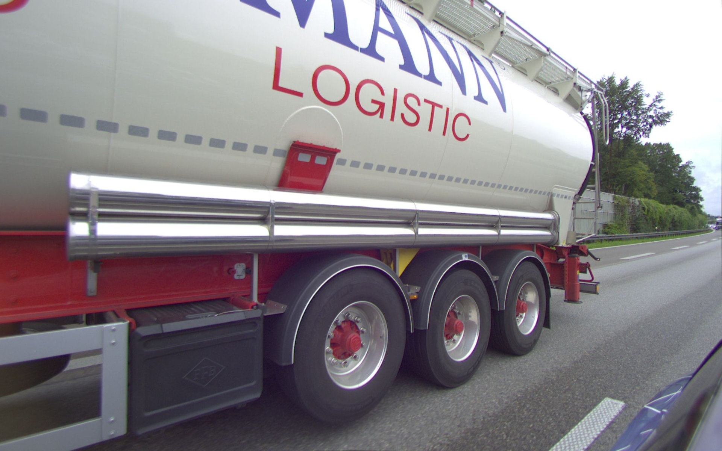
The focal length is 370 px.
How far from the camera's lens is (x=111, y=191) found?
198 centimetres

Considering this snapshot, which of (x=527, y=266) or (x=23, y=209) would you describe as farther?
(x=527, y=266)

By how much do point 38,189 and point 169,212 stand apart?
2.03 ft

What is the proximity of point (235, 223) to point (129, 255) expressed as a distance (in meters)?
1.85

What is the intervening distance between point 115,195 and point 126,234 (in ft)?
0.80

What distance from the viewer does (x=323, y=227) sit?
7.87 feet

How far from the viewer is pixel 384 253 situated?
139 inches

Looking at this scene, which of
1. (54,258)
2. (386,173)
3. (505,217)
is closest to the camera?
(54,258)

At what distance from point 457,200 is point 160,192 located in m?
2.77

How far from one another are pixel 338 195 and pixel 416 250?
5.14 ft

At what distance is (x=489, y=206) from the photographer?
410 cm

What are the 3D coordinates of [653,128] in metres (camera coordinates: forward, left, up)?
(61.15, -48.74, 14.61)

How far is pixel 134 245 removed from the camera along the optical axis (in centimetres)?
216

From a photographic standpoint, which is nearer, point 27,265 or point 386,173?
point 27,265

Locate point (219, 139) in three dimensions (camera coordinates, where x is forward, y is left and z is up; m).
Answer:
(2.04, 0.75, 0.43)

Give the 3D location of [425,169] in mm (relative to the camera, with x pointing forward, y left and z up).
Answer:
(3213, -594, 427)

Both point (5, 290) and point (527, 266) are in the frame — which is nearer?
point (5, 290)

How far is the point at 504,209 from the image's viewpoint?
13.6 feet

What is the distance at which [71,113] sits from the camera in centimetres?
162

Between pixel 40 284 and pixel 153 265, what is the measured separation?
521 mm

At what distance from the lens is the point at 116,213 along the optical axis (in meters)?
2.10

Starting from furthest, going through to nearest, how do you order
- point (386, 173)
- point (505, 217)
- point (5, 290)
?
point (505, 217)
point (386, 173)
point (5, 290)

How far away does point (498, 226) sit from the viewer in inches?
158
